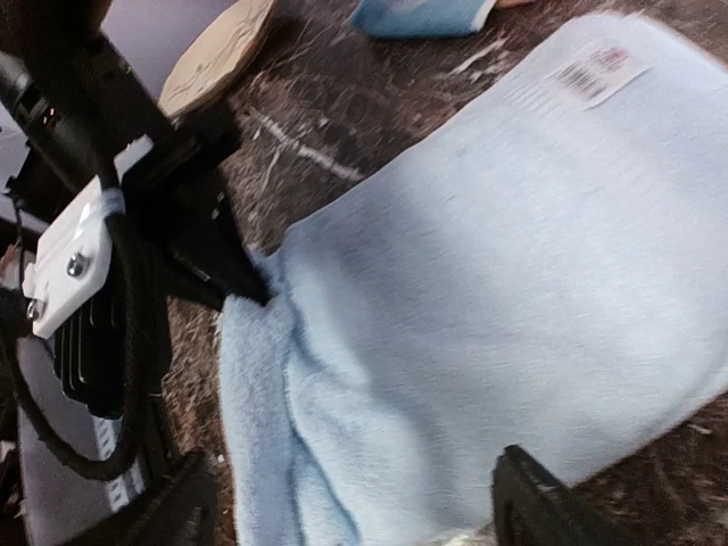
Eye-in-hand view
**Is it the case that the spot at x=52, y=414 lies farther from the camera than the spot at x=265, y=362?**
yes

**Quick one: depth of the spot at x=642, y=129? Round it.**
13 cm

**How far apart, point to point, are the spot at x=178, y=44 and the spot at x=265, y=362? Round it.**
55 cm

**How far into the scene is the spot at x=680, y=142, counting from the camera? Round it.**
12 cm

